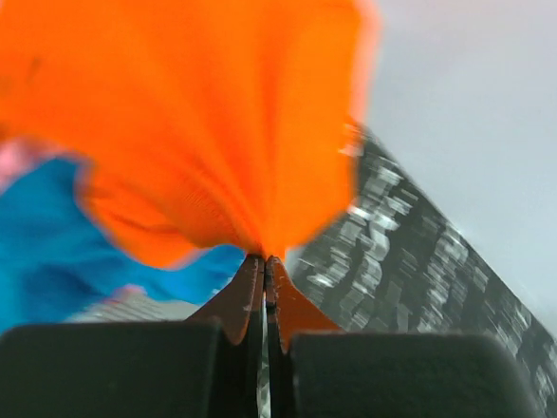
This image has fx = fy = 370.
Q: If I'm looking through this camera, how far away is the spot at pixel (36, 96)? (in millimeters)
A: 180
Q: How far is the spot at pixel (511, 115) from where the picture was taken? (in millimeters)
A: 362
Q: camera to the spot at pixel (450, 221) distance pls
(in millimeters)
A: 551
